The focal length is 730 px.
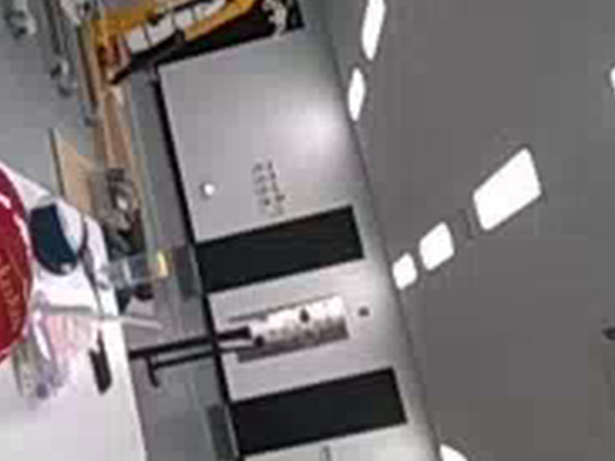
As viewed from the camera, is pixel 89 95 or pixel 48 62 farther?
pixel 89 95

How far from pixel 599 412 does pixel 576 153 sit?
57.75 inches

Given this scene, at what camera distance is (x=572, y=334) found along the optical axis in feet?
14.503

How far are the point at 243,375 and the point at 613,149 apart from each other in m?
5.699

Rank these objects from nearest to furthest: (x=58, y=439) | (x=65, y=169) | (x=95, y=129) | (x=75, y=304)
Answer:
(x=58, y=439) < (x=75, y=304) < (x=65, y=169) < (x=95, y=129)

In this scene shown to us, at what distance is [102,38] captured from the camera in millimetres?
5931

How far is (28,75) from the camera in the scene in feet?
12.638

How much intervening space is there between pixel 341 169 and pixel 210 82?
1.786 m

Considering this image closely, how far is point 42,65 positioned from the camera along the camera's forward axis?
13.810 feet

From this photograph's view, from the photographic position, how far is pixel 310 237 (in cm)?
838.4

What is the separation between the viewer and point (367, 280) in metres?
8.505

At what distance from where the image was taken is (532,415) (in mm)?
5283

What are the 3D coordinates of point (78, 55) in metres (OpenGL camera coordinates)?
(-1.682, 1.289, -5.212)

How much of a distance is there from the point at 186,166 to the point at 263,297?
173.7 centimetres

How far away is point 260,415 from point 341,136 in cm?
334.4

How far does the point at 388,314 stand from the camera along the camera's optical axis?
847.2cm

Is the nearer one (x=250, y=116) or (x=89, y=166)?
(x=89, y=166)

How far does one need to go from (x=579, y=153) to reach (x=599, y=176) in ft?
0.666

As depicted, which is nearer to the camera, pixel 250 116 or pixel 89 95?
pixel 89 95

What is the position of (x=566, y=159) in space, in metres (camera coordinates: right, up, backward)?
(1.312, 0.361, -4.086)

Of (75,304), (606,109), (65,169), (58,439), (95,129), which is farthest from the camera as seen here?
(95,129)

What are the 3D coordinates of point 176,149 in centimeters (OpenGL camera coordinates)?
(-151.0, 91.8, -823.5)

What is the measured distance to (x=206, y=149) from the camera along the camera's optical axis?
27.064 ft
